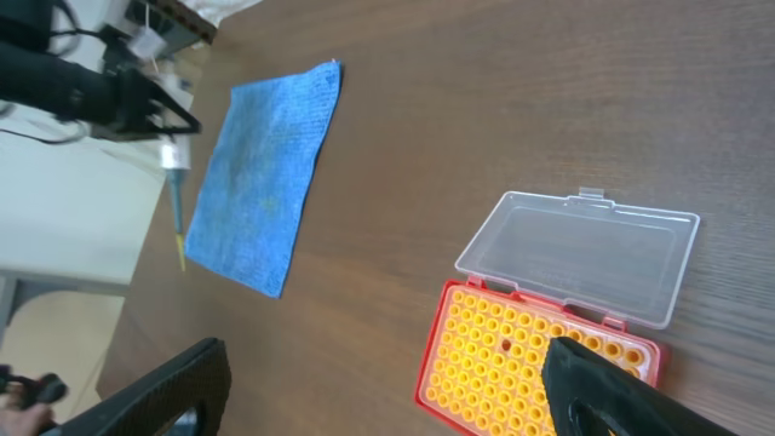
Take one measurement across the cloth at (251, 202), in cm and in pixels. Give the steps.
Real size ~ 30.6 cm
Opposite edges: (230, 278), (288, 77)
Apparent size = sqrt((288 - 230)**2 + (278 - 77)**2) = 209 px
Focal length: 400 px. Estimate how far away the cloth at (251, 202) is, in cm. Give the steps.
Distance = focal length * real size / apparent size = 400 * 30.6 / 209 = 58.6 cm
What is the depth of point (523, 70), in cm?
33.8
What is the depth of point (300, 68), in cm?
58.0
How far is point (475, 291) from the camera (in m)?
0.250
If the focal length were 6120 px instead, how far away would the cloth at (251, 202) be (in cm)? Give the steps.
Distance = focal length * real size / apparent size = 6120 * 30.6 / 209 = 896.0 cm
